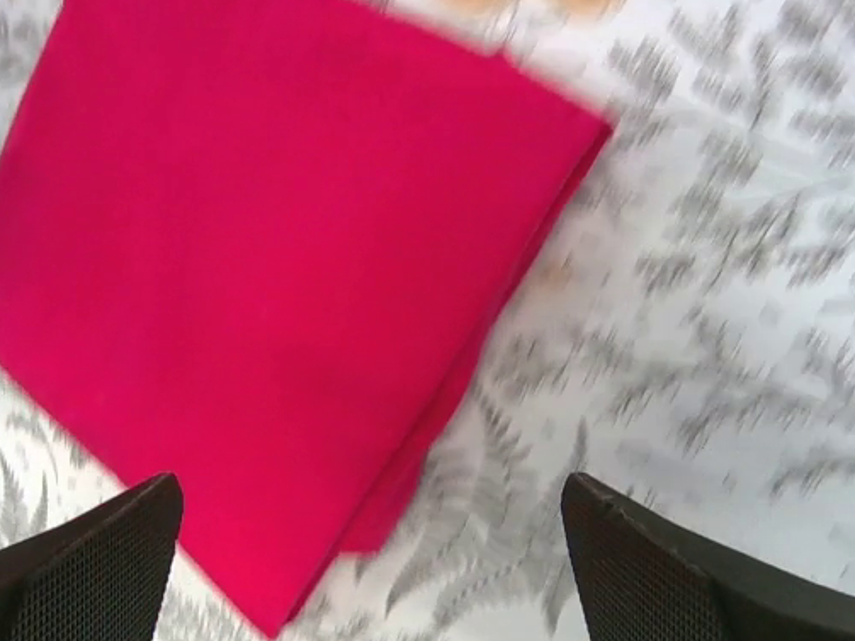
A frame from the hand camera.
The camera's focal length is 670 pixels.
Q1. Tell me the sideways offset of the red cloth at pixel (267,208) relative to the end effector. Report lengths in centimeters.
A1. left: 4.0

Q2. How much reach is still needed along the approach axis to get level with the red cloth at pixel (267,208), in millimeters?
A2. 137

